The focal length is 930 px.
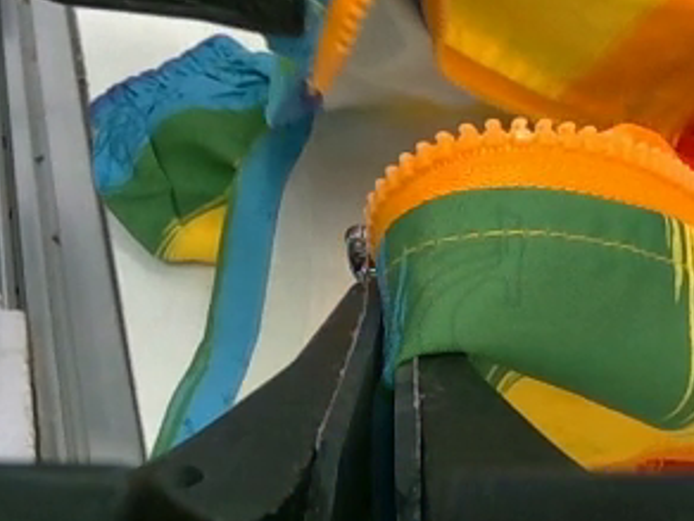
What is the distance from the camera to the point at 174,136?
0.458m

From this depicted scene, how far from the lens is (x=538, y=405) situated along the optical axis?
11.8cm

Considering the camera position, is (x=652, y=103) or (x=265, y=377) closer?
(x=652, y=103)

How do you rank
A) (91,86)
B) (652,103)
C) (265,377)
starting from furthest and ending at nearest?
(91,86), (265,377), (652,103)

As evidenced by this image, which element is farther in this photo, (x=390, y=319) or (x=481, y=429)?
(x=390, y=319)

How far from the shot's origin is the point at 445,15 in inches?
10.08

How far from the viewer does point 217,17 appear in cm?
23.4

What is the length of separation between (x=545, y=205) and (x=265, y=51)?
1.315 ft

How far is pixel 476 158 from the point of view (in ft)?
0.395

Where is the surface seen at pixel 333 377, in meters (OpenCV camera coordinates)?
(-0.001, 0.013, 0.105)

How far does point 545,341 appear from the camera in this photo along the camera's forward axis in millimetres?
113

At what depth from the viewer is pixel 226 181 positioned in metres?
0.432

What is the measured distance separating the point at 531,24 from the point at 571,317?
0.178 m

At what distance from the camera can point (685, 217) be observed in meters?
0.127

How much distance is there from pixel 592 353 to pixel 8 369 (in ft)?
1.129

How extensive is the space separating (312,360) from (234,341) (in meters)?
0.284

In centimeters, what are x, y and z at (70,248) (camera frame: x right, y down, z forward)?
(-12.9, -0.6, 44.9)

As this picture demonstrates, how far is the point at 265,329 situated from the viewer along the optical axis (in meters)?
0.391

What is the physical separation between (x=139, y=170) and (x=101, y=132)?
45 mm

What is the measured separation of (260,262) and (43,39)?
0.242m

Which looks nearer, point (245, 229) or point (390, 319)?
point (390, 319)

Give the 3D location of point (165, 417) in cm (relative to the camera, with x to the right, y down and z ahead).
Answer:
(-7.1, 6.1, 37.8)

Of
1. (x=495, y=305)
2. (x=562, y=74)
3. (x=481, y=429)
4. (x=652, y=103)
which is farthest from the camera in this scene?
(x=652, y=103)
